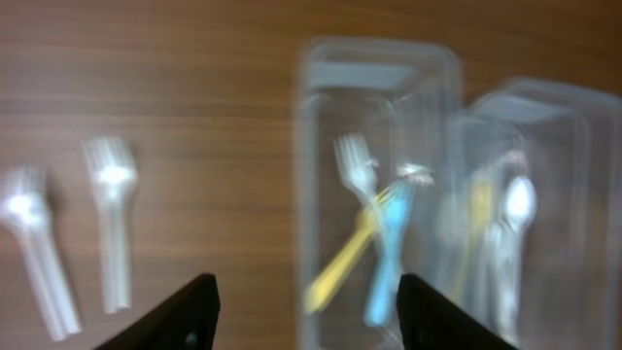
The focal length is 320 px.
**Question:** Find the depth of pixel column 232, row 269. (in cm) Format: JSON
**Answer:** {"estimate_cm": 32.1}

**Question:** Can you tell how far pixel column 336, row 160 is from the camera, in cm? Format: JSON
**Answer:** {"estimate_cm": 34.4}

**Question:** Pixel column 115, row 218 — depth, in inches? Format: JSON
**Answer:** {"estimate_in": 11.9}

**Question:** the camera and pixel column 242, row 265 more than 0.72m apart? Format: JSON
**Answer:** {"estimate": false}

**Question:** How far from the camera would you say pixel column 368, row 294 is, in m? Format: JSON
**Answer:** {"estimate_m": 0.346}

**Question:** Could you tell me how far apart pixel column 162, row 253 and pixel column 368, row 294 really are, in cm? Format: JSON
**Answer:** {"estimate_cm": 21.9}

